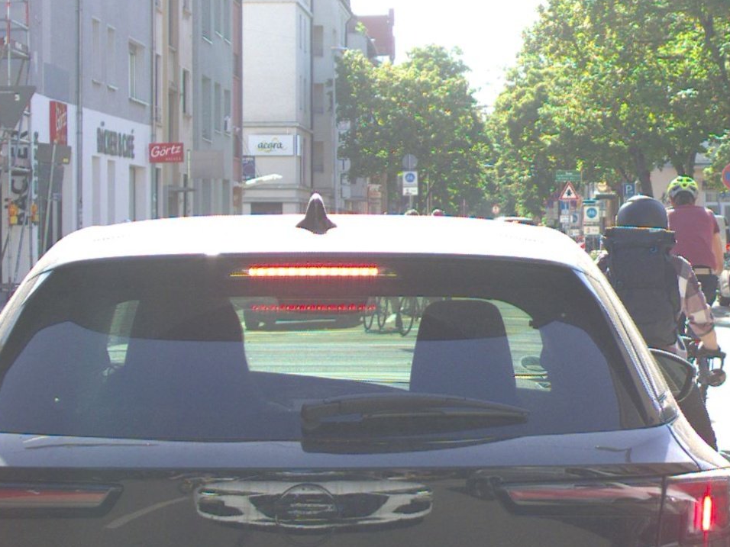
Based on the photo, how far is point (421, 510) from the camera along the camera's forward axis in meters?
4.47

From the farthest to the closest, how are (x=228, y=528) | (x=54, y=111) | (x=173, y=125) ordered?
(x=173, y=125), (x=54, y=111), (x=228, y=528)

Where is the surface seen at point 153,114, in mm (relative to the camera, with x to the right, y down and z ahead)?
(-4782, -3582, 59727)

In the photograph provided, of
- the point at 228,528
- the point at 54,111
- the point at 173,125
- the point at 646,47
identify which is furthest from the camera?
the point at 173,125

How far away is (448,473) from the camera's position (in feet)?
15.1

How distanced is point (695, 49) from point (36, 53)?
1915 centimetres

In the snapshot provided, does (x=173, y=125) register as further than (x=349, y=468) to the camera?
Yes

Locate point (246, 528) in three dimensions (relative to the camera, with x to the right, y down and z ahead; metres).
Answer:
(-0.20, 0.43, 4.48)

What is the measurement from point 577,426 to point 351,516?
492 mm

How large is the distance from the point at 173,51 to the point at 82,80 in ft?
43.6

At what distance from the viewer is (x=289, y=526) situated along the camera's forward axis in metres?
4.51

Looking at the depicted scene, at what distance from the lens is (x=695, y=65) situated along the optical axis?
59420 mm

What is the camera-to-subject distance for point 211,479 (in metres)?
4.56

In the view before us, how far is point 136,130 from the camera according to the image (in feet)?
187

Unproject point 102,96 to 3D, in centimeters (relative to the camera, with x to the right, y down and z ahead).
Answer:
(-518, -348, 5210)

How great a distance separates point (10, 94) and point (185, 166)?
19660 mm

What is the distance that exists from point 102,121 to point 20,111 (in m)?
5.11

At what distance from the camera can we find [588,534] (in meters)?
4.52

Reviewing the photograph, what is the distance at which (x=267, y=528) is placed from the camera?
4.51 meters

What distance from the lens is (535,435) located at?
4706 mm

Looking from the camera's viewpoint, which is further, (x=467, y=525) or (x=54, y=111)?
(x=54, y=111)

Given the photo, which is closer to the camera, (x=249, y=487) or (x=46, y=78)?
(x=249, y=487)

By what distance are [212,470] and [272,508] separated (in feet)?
0.66
